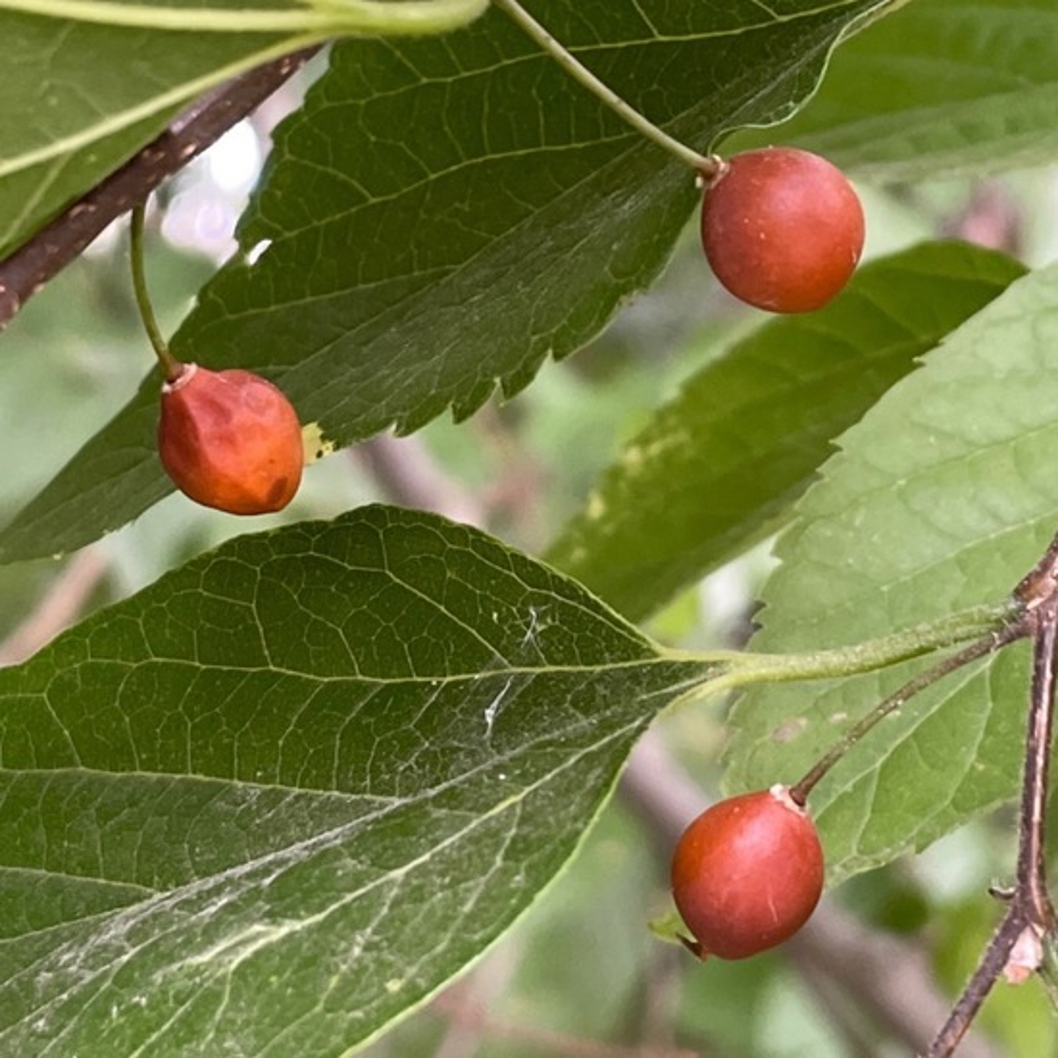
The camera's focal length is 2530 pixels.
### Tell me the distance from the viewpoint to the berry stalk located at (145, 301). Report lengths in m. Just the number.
0.123

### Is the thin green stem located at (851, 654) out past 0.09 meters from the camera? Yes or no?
yes

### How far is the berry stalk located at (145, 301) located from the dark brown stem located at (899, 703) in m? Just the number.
0.041

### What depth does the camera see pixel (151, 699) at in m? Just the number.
0.126

